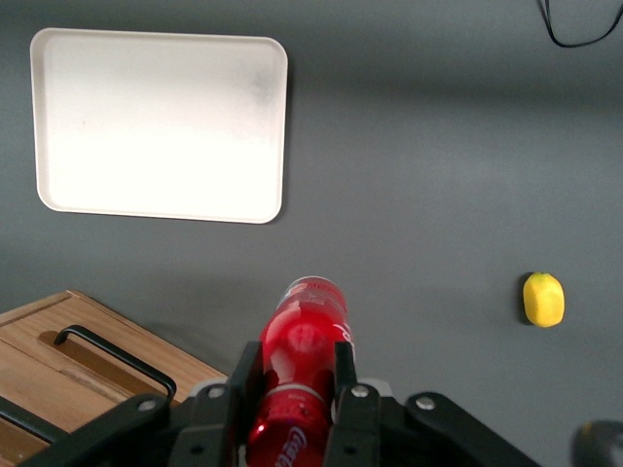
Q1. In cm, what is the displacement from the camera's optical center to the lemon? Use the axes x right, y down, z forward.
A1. (32.4, 8.9, 53.0)

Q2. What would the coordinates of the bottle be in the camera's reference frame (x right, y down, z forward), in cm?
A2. (-0.8, 6.1, 11.4)

